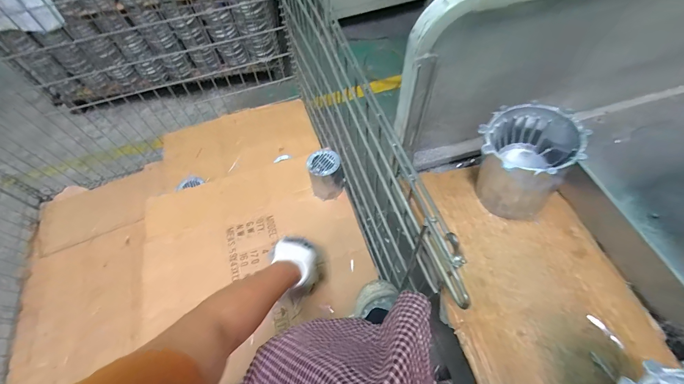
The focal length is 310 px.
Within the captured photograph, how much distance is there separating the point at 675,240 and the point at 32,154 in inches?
82.11

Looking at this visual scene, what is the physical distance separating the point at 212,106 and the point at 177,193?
0.71 metres

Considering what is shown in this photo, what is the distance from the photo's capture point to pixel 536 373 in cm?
31.3

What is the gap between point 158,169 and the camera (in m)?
1.24

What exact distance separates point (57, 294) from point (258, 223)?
0.82m

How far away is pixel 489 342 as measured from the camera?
327 mm

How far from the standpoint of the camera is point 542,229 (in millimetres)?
397

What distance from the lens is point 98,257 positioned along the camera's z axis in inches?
44.23

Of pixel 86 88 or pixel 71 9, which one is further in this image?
pixel 86 88

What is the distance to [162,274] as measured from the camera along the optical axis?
77.6 cm

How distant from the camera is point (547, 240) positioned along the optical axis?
386mm

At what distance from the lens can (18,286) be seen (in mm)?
1104

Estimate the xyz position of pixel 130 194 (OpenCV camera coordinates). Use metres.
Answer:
(-0.848, 0.009, 1.243)

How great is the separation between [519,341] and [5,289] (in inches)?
59.87

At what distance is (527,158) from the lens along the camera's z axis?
15.04 inches

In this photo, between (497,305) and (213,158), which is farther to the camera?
(213,158)

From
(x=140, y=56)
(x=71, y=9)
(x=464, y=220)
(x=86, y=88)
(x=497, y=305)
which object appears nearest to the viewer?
(x=497, y=305)

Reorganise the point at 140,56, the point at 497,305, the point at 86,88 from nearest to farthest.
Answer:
1. the point at 497,305
2. the point at 140,56
3. the point at 86,88

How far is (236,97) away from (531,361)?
5.291 feet

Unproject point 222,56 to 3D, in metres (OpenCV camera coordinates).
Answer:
(-0.569, -0.646, 1.474)

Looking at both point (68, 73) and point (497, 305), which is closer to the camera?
point (497, 305)

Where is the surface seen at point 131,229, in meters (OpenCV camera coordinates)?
(-0.801, 0.142, 1.182)

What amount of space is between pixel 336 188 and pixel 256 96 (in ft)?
3.40
